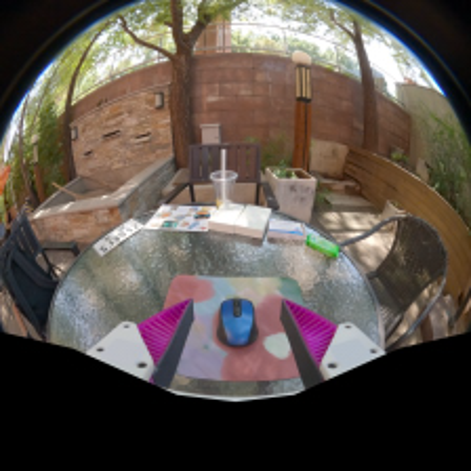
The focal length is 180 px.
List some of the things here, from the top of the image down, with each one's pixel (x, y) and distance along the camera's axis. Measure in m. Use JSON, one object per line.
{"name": "wooden lamp post", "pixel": [299, 110], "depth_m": 1.675}
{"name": "brown slatted chair", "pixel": [242, 158], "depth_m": 1.138}
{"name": "stone planter", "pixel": [329, 158], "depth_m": 2.995}
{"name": "clear plastic cup", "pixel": [223, 181], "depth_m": 0.545}
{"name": "stone planter", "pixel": [295, 198], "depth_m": 1.736}
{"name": "colorful printed paper", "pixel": [169, 217], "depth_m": 0.571}
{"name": "green plastic object", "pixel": [314, 240], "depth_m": 0.443}
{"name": "blue computer mouse", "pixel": [236, 318], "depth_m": 0.257}
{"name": "colorful mouse pad", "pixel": [202, 356], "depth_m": 0.233}

